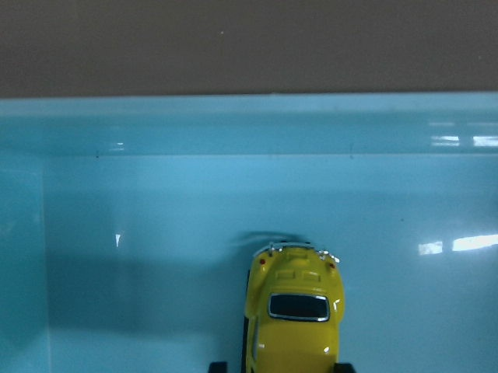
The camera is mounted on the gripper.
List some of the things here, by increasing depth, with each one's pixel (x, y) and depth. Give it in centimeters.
- yellow toy car: [294, 309], 15.1 cm
- blue plastic bin: [131, 228], 18.9 cm

